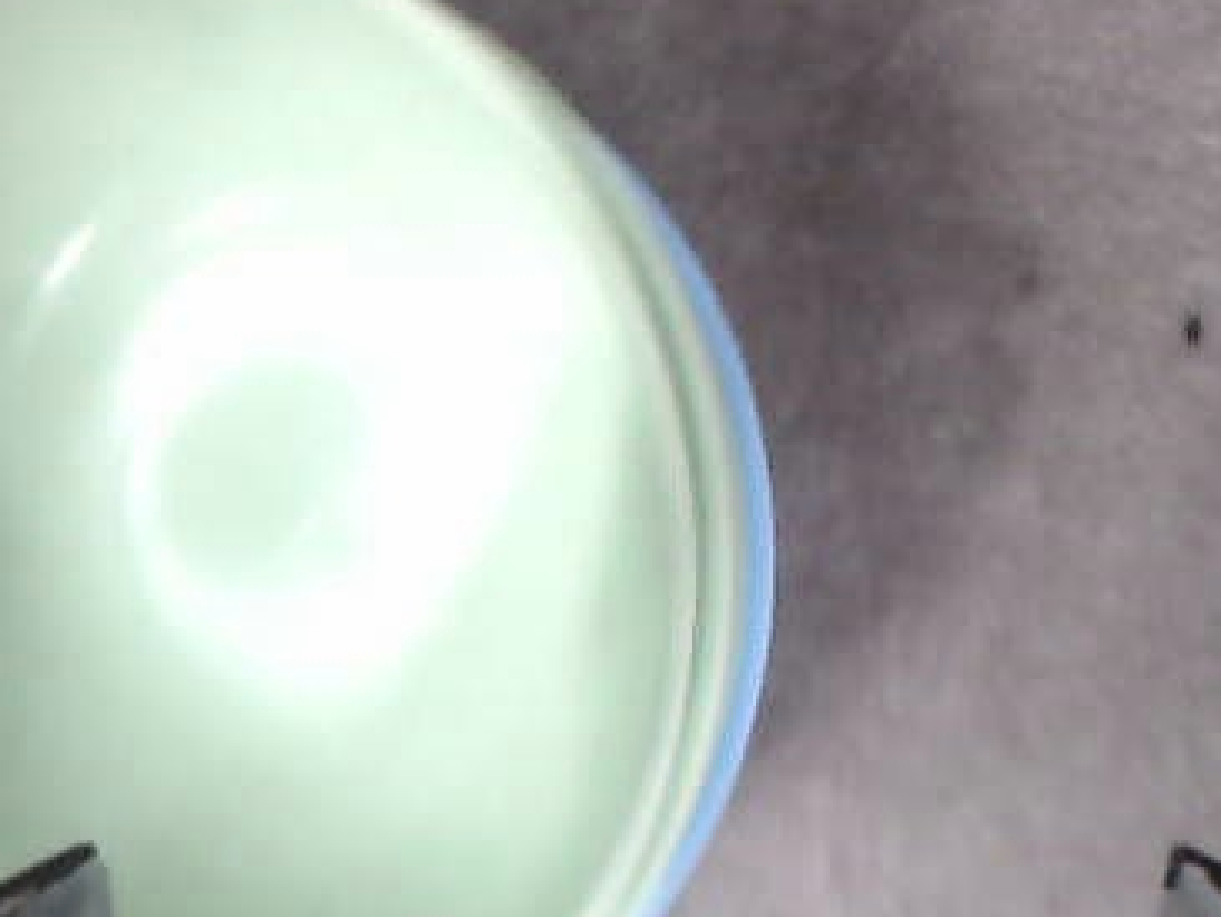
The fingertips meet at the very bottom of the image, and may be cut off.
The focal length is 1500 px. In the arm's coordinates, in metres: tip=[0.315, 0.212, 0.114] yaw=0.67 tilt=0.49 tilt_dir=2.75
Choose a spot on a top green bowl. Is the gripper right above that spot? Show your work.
Top green bowl: pixel (152, 500)
Spot straight below the gripper: (717, 844)
Offset right in the picture ≈ -0.098 m
Offset up in the picture ≈ 0.045 m
Picture right, in the arm's axes = (cos(yaw), sin(yaw)) = (cos(0.67), sin(0.67)) = (0.784, 0.621)
Picture up, in the arm's axes = (-sin(yaw), cos(yaw)) = (-0.621, 0.784)
Move = offset right × picture right + offset up × picture up = -0.098 × (0.784, 0.621) + 0.045 × (-0.621, 0.784) = (-0.105, -0.026) m
New position = tip + move = (0.315, 0.212) + (-0.105, -0.026) = (0.210, 0.186) m
Distance to move = √((-0.105)² + (-0.026)²) = 0.108 m
Lined up (within 0.02 m)? 0.108 ≥ 0.02, so no
